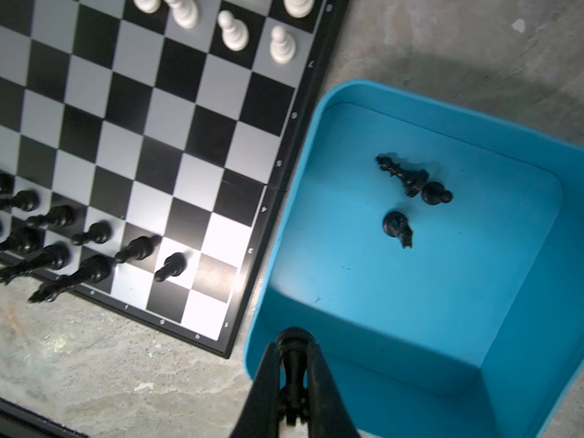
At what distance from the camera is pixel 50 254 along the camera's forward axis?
19.2cm

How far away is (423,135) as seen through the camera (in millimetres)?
173

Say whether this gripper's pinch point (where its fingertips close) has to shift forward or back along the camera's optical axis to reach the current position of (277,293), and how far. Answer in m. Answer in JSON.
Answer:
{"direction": "forward", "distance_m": 0.111}

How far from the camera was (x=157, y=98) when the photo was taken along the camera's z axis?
0.172 m

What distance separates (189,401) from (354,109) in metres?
0.285

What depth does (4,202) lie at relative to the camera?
0.182m

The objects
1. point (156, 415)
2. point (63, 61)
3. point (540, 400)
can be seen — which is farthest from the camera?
point (156, 415)

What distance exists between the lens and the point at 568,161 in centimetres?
13.6

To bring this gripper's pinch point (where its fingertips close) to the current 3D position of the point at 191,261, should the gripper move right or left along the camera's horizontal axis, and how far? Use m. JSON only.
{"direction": "left", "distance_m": 0.078}

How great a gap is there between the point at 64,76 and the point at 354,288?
261 millimetres

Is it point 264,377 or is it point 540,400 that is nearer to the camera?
point 264,377

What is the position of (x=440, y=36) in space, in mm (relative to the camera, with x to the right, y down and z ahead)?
(99, -115, 163)

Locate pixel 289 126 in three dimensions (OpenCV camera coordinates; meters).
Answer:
(-0.001, -0.059, 0.168)

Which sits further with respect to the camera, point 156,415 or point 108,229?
point 156,415

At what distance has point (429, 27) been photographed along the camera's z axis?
0.163 metres

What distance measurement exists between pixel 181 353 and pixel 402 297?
202mm

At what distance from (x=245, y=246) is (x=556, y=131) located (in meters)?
0.231

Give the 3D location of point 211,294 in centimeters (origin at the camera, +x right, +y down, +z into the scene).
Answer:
(-6.4, 5.6, 19.7)

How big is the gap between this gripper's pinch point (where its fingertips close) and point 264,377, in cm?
2.3

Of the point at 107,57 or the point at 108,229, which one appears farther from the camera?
the point at 108,229

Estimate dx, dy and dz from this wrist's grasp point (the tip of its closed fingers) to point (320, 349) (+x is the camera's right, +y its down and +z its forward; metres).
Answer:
(0.011, -0.007, -0.009)

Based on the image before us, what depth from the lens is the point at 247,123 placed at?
17.0 cm

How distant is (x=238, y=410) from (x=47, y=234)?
220 millimetres

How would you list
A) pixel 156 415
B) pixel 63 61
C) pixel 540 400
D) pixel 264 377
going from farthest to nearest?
1. pixel 156 415
2. pixel 63 61
3. pixel 540 400
4. pixel 264 377

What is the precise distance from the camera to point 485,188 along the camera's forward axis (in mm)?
176

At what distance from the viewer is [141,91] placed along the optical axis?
17.2 cm
